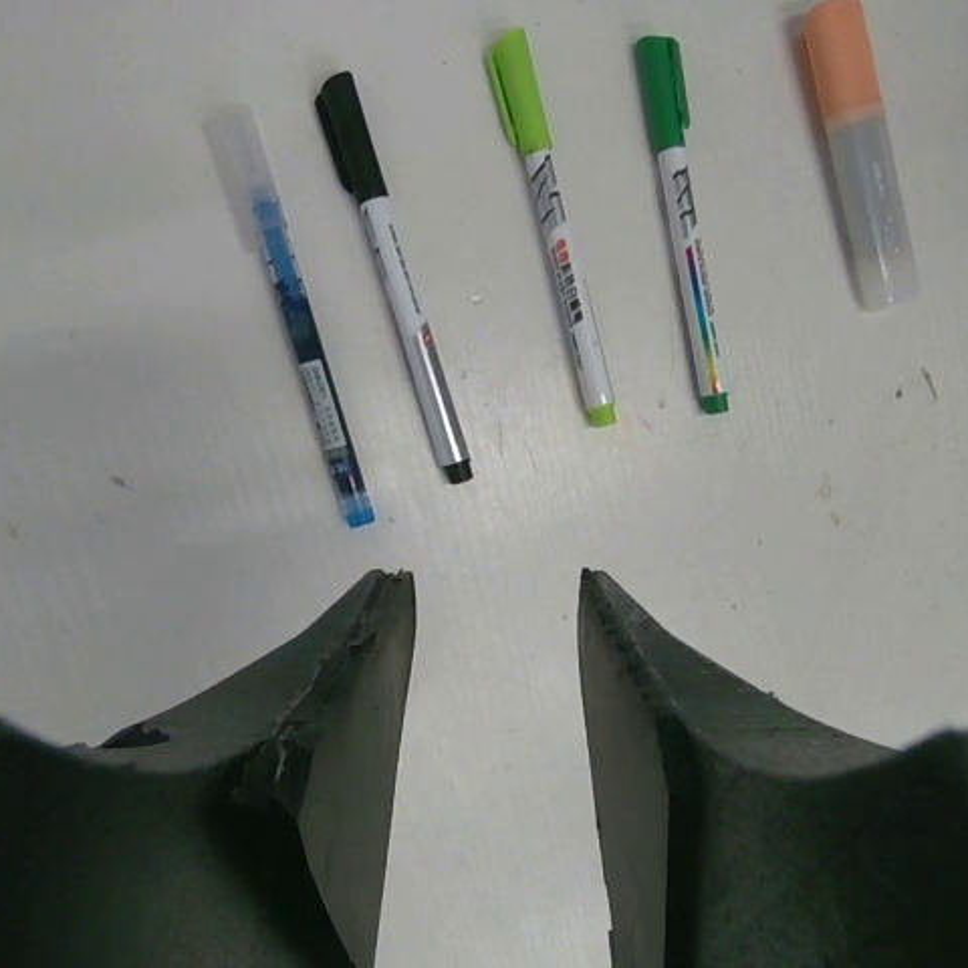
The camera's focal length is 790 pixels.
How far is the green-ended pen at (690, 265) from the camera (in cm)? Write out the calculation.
True size ≈ 13.8 cm
Edges: (655, 37), (713, 412)
Apparent size = √((713 - 655)² + (412 - 37)²) = 379 px
Depth = focal length · true size / apparent size = 790 · 13.8 / 379 = 28.8 cm
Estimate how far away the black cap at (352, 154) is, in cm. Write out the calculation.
True size ≈ 4.0 cm
Edges: (330, 79), (367, 201)
Apparent size = √((367 - 330)² + (201 - 79)²) = 127 px
Depth = focal length · true size / apparent size = 790 · 4.0 / 127 = 24.9 cm
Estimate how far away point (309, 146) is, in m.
0.26
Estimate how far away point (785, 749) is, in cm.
6.9
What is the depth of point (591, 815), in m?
0.30
